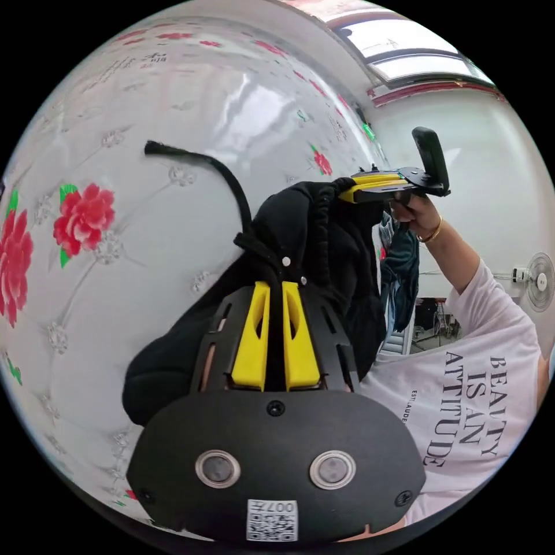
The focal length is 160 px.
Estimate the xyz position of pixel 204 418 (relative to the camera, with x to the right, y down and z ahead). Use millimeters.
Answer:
(-26, 47, 41)

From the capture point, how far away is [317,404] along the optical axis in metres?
0.047

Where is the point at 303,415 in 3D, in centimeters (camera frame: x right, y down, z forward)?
(0.8, 4.5, 4.4)

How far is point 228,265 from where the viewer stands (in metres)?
0.155

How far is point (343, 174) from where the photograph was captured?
36.0cm

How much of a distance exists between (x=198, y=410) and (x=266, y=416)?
2.4 centimetres

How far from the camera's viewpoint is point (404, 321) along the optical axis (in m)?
0.584

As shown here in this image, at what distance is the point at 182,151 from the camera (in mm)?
115

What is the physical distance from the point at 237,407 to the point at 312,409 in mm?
26

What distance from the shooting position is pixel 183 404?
1.69 inches

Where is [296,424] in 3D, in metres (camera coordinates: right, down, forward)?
(0.006, 0.047, 0.041)

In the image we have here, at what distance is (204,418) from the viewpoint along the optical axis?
0.041 metres

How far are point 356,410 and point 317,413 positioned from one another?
15mm

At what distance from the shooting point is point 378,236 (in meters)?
0.504

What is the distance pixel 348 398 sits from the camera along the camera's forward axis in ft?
0.158
